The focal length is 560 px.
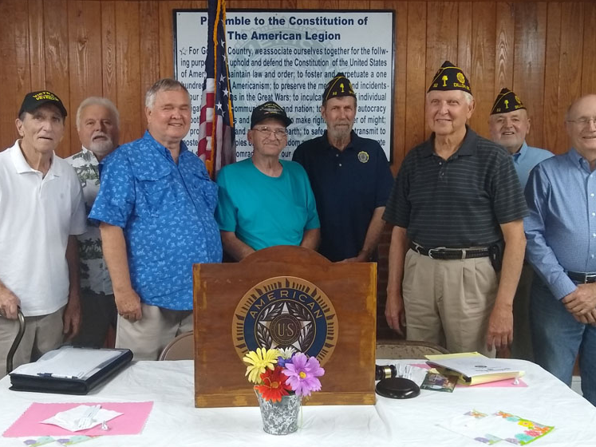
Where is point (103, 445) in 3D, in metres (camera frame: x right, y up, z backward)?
(-0.39, -0.45, -1.13)

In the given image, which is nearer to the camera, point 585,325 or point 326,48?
point 585,325

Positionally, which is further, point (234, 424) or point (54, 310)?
point (54, 310)

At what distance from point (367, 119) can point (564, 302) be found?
1.47 meters

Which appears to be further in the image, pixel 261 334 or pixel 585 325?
pixel 585 325

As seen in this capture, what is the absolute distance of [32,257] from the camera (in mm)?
2135

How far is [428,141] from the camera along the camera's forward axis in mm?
2346

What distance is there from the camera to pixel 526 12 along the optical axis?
10.4 ft

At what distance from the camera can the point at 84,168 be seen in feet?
8.36

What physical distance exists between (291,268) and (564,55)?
2.65m

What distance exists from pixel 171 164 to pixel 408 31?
5.59 ft

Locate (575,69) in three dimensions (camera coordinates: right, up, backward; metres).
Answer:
(1.58, 0.88, -3.21)

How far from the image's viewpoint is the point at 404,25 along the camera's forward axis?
124 inches

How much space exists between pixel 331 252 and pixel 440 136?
863mm

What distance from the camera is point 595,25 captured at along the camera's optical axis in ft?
10.4

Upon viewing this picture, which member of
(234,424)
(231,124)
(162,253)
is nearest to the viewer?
(234,424)

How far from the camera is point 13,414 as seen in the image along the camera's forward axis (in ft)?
4.21

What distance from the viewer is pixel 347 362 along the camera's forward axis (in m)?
1.35

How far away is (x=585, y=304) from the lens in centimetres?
224

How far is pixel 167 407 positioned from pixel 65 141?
2.25 metres

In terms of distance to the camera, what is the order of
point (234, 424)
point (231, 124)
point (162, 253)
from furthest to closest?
1. point (231, 124)
2. point (162, 253)
3. point (234, 424)

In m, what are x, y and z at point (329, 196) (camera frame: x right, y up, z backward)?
(0.16, 0.13, -2.81)

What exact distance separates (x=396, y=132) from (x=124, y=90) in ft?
5.07
